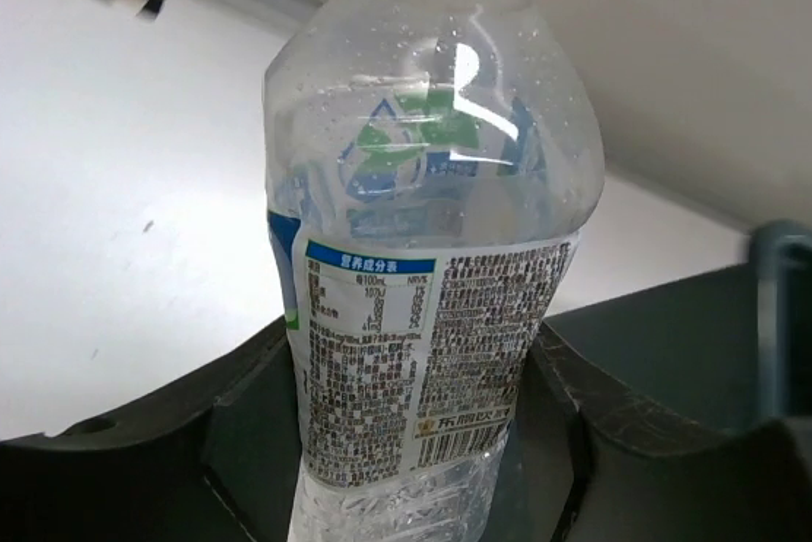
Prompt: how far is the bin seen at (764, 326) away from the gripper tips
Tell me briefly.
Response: 173 millimetres from the fingertips.

